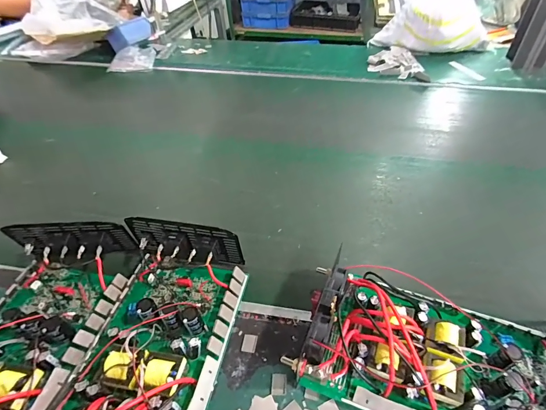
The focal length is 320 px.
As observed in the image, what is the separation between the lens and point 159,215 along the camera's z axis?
1.091 metres

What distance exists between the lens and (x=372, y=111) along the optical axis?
97.6cm

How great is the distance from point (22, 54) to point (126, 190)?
2.150 ft

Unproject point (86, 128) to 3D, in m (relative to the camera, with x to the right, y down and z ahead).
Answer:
(-0.562, -0.232, 1.043)

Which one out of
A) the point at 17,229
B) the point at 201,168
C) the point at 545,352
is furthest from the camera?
the point at 201,168

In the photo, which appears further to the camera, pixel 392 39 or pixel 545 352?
pixel 392 39

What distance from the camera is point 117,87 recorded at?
3.644ft

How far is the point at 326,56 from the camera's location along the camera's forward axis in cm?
116.4

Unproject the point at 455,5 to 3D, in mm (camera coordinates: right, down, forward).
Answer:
(628, -682, 1087)

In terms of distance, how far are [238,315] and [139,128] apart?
2.722 feet

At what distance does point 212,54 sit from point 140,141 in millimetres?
423

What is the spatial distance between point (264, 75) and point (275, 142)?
218mm

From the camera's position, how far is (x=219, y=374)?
1.395 feet

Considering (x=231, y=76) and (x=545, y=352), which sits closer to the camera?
(x=545, y=352)

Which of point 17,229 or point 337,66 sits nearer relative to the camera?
point 17,229

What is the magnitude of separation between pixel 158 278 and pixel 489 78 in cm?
109.0

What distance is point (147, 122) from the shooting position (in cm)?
110.5

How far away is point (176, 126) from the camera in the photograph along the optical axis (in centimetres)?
112.0

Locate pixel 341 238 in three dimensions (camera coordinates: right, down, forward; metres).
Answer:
(0.203, 0.098, 0.928)

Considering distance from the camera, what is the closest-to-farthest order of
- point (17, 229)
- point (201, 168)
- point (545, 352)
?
point (545, 352)
point (17, 229)
point (201, 168)

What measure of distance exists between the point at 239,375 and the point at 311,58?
1064 mm

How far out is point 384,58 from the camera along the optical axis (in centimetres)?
106.4

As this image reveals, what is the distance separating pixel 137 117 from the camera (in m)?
1.100
